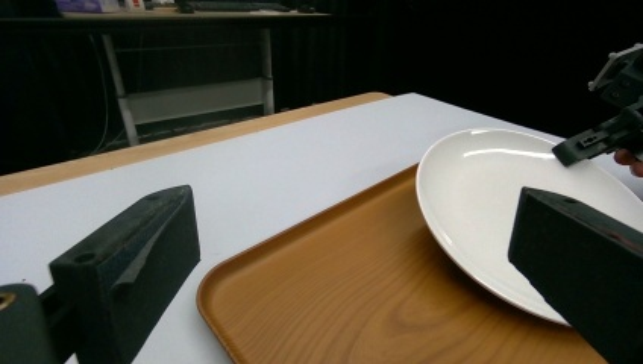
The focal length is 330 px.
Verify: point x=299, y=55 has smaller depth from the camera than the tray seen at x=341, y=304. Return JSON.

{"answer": false}

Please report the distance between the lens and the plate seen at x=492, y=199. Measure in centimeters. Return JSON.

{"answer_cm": 30.5}

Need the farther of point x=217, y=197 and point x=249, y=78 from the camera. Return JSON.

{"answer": "point x=249, y=78"}

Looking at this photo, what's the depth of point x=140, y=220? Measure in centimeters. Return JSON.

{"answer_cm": 6.7}

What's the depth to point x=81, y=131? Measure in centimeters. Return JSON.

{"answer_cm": 156.0}

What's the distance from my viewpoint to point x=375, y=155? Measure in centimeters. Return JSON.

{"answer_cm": 45.1}

